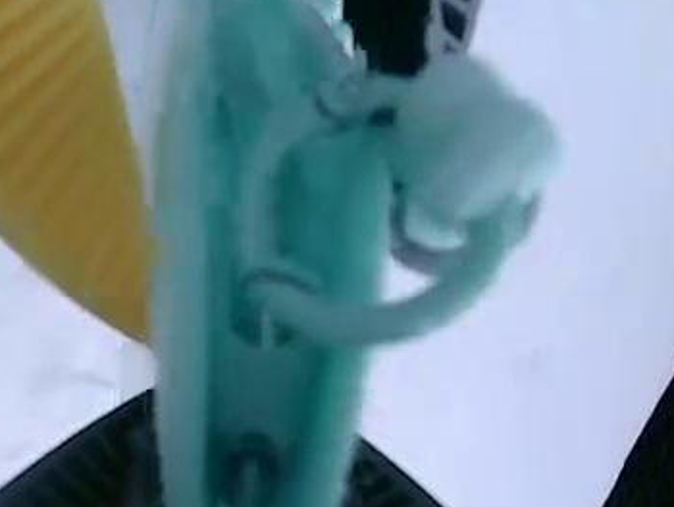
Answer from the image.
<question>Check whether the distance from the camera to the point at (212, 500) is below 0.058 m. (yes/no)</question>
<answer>No</answer>
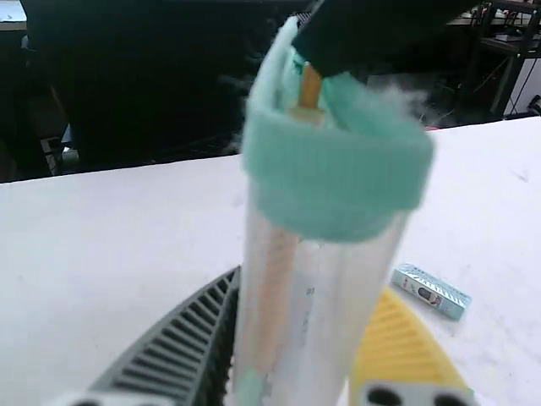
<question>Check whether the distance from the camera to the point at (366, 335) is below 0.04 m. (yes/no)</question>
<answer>No</answer>
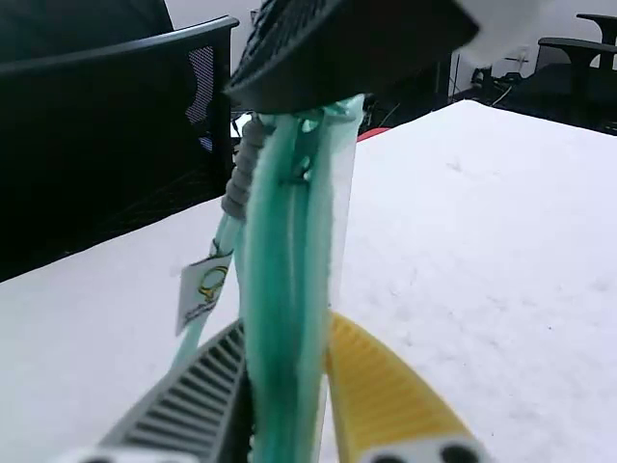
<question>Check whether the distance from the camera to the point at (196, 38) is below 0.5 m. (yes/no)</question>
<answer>No</answer>
